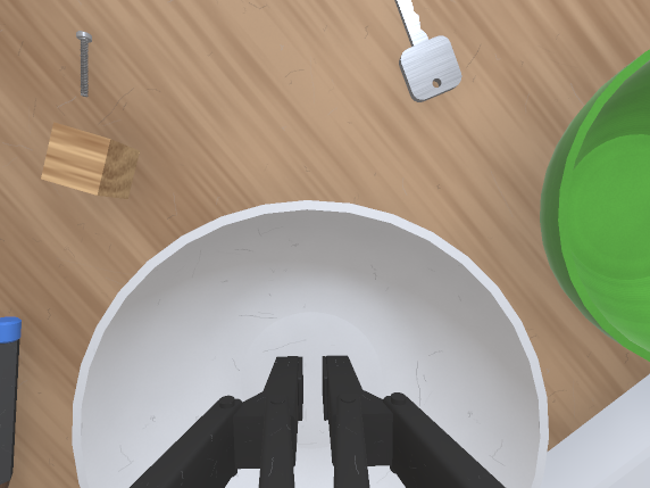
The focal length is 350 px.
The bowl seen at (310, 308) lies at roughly 6.2 inches from the camera.
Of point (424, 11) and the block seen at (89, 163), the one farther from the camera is point (424, 11).
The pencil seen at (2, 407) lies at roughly 6.0 inches from the camera.
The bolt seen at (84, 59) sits 5.9 inches from the camera.
